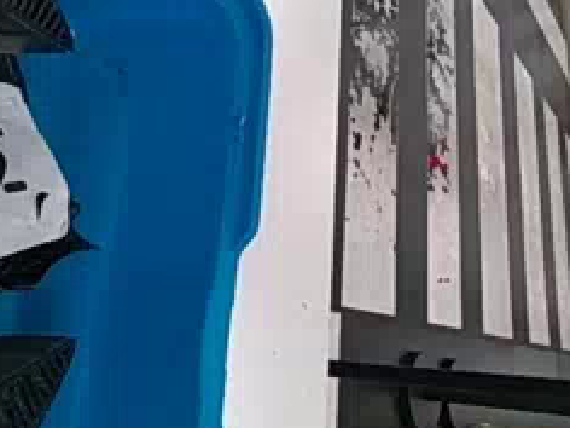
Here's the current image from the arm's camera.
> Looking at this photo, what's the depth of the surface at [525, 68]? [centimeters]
445.4 centimeters
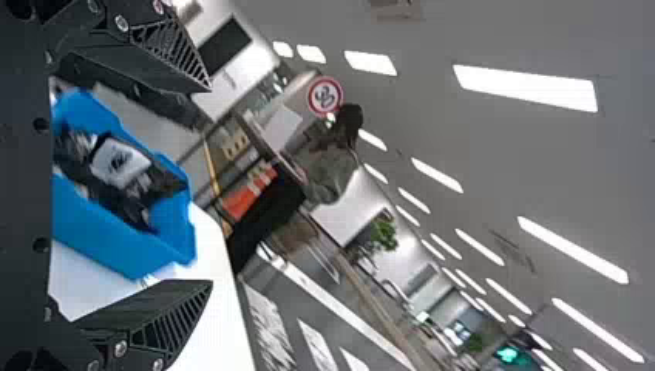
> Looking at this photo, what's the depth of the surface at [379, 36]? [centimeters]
386.6 centimeters
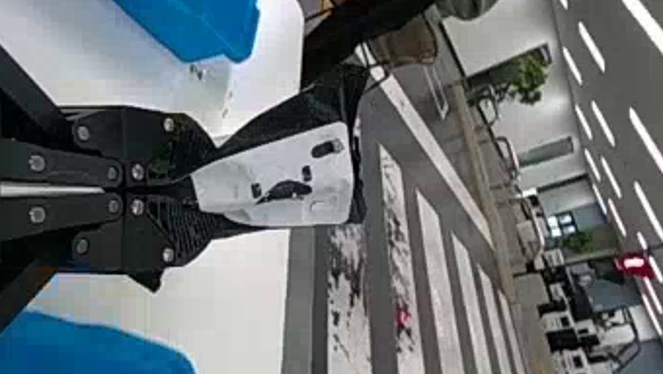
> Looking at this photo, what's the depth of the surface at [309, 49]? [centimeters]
209.2 centimeters
